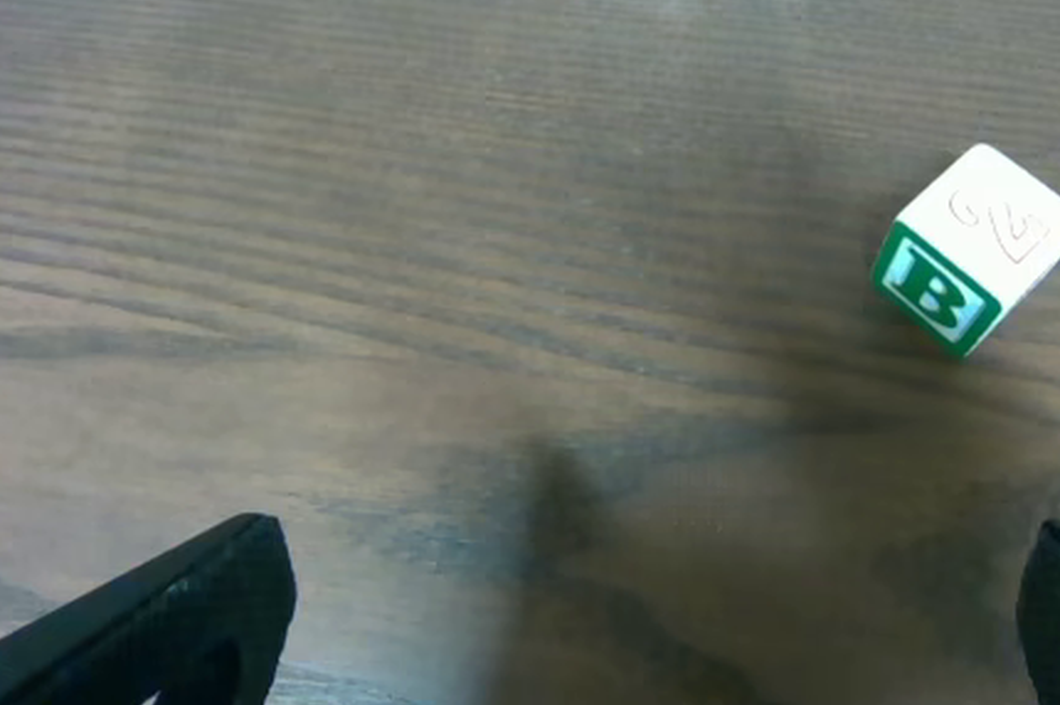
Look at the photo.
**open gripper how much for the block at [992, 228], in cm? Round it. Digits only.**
4

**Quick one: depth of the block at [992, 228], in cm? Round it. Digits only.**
17

